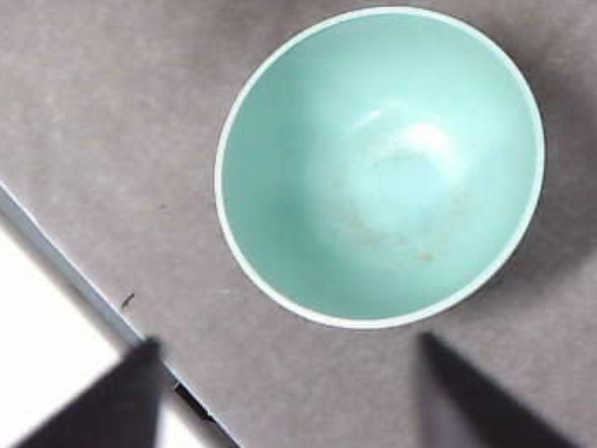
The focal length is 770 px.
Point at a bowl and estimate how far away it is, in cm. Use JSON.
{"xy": [379, 169], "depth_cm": 33.1}
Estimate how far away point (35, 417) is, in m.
0.35
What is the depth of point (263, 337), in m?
0.33
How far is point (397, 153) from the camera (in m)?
0.33
